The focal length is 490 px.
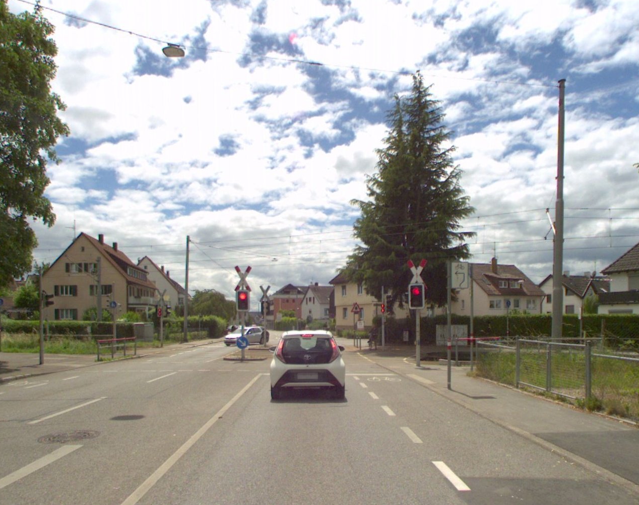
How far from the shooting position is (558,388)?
11.0 meters

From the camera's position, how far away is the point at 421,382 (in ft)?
42.9

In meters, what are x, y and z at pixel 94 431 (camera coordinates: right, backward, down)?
(-3.38, -6.88, 2.63)

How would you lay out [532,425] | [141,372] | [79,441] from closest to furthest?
[79,441] → [532,425] → [141,372]

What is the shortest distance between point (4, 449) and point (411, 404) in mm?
6857

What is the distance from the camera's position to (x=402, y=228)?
116 ft

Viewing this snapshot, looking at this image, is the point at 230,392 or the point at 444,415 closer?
the point at 444,415

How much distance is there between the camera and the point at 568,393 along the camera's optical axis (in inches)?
381

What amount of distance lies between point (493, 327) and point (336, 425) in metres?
26.3

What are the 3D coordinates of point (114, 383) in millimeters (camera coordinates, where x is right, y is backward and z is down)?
(-5870, -13267, 3660)

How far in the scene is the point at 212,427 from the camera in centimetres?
725

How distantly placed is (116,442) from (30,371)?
43.5 ft

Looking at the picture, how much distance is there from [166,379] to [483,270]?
6049 cm

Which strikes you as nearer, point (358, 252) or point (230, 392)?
point (230, 392)

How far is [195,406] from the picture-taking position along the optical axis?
356 inches

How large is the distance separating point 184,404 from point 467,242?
81.3 ft

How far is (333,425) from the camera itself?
7.27 m

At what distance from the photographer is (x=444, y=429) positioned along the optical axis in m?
6.90

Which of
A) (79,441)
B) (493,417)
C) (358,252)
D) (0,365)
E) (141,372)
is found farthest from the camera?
(358,252)

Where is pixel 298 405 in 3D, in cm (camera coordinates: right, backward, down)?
(-44, -912, 293)

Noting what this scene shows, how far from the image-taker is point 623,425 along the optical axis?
7024mm

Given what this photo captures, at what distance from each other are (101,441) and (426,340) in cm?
2882

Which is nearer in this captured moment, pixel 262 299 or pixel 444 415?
pixel 444 415
